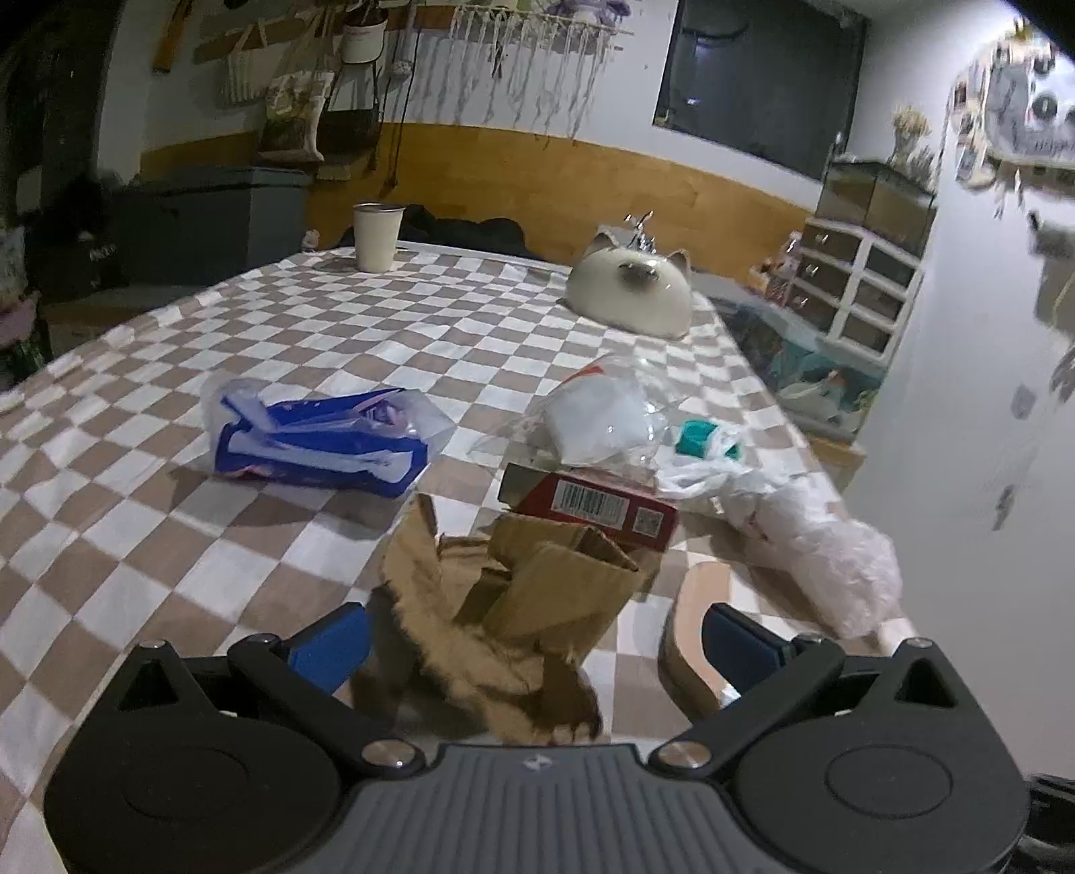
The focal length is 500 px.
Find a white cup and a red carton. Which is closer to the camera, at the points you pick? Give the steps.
White cup: at (379, 237), depth ≈ 66.7 cm
Red carton: at (592, 505), depth ≈ 24.2 cm
Compare the depths: 24.2 < 66.7
Closer: red carton
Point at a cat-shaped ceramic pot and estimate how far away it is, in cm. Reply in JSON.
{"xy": [631, 292], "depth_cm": 60.4}
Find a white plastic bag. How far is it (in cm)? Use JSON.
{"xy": [826, 550], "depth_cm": 22.8}
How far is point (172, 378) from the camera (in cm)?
33.3
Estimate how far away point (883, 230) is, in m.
0.863
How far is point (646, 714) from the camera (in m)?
0.181
